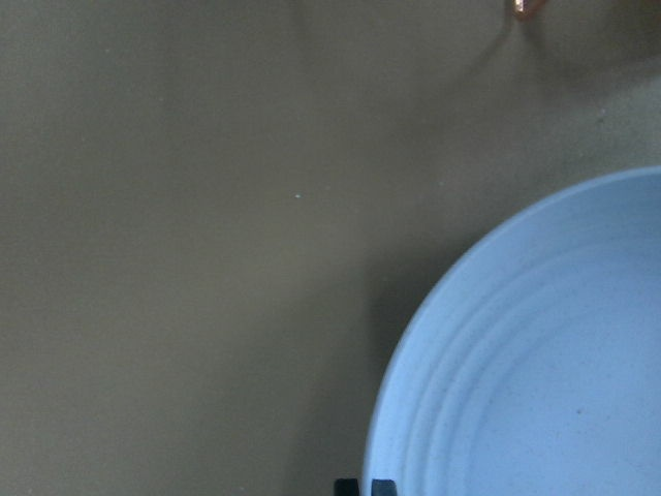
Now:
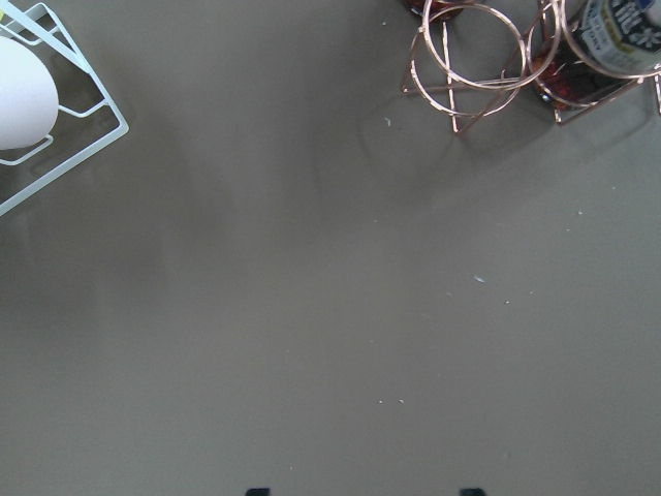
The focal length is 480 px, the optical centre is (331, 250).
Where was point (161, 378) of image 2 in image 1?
out of view
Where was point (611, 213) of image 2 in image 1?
out of view
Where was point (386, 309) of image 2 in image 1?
[296, 414]
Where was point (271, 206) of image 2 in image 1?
[42, 124]
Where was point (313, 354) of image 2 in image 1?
out of view
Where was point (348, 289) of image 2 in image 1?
[209, 355]
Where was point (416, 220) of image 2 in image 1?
[395, 210]
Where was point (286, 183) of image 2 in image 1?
[90, 73]
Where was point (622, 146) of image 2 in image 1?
out of view
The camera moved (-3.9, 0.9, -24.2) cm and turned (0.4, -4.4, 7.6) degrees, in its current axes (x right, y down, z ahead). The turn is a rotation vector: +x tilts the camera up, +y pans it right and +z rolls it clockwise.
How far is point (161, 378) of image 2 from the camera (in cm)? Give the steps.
Same point in image 1: out of view, so can't triangulate
Depth by eye: about 41.1 cm
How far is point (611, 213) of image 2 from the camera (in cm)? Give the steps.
Same point in image 1: out of view, so can't triangulate
Depth by eye: about 41.1 cm
